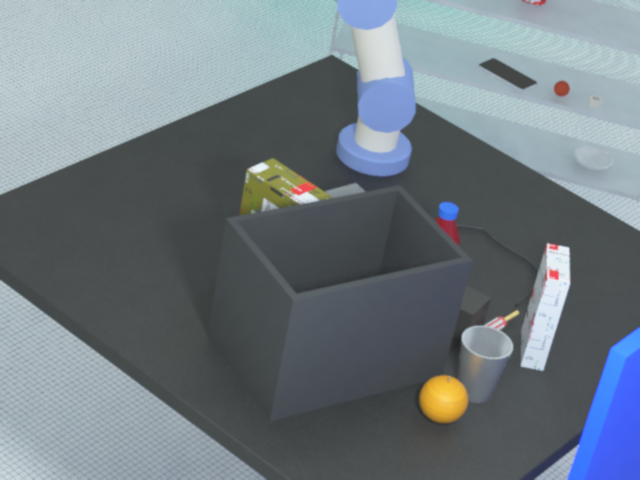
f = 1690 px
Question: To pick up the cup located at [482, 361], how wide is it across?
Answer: 0.07 m.

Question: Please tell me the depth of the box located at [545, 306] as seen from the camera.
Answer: 2.54 m.

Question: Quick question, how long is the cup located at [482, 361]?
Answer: 0.11 m.

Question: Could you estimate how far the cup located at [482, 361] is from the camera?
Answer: 2.47 m.

